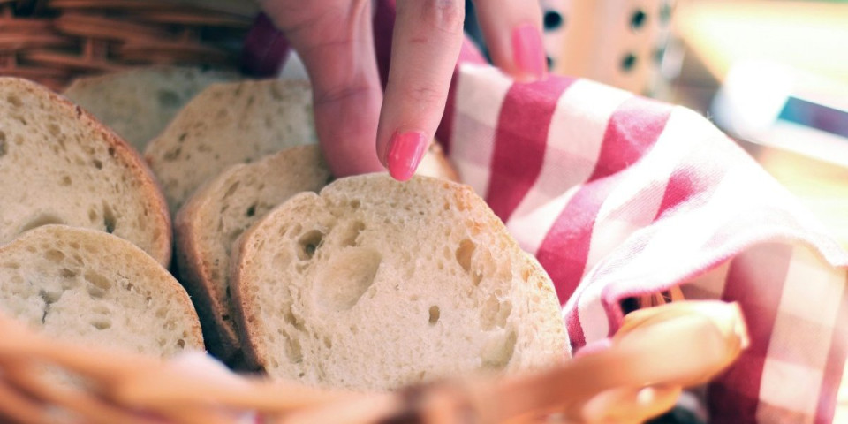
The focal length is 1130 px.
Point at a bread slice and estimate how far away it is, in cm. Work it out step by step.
Location: (389, 288)
Opposite edges: (233, 277), (556, 301)
Size in pixels = √((556 - 233)² + (301 - 277)²) = 324 px
True size ≈ 8.8 cm
Depth = focal length · true size / size in pixels = 1130 · 8.8 / 324 = 30.7 cm
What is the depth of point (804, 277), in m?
0.285
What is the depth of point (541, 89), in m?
0.359
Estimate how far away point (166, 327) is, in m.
0.293
